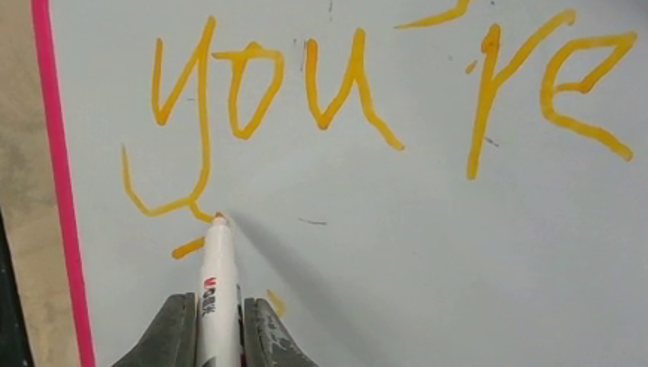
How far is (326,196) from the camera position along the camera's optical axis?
18.5 cm

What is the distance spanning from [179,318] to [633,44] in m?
0.12

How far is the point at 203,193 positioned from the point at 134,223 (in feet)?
0.09

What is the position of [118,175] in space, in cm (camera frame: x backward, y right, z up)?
(-19.4, -6.4, 0.3)

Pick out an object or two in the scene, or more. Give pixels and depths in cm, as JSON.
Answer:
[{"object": "marker", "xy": [218, 272], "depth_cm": 14.4}, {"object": "whiteboard", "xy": [513, 330], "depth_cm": 18.8}]

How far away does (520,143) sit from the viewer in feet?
0.56

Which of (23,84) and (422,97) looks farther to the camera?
(23,84)

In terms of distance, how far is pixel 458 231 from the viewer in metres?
0.18

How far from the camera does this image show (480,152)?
17.4 cm

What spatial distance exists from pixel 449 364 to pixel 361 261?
0.133 feet

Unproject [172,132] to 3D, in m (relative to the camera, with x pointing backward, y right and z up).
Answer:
(-0.186, -0.045, 0.015)

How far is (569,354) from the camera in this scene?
0.613 ft

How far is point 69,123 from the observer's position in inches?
7.51

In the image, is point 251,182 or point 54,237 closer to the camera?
point 251,182

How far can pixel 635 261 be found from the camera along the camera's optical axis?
176 millimetres

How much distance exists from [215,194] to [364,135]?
0.157ft

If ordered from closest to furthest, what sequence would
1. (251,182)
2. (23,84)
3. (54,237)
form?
(251,182), (54,237), (23,84)

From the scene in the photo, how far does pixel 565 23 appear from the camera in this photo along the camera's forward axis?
16.0 cm
